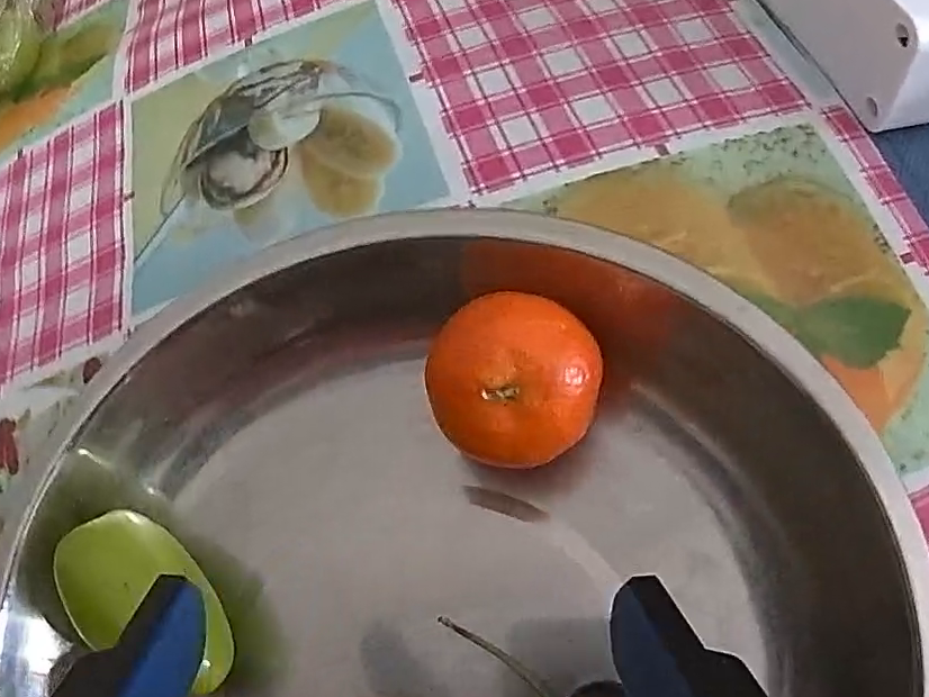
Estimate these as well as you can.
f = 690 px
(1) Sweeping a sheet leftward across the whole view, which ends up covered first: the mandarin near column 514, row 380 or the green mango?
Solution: the mandarin
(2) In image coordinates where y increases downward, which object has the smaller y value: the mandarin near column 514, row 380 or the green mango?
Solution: the mandarin
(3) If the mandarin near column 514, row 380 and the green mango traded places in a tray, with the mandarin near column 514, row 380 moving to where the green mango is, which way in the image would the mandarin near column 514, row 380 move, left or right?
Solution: left
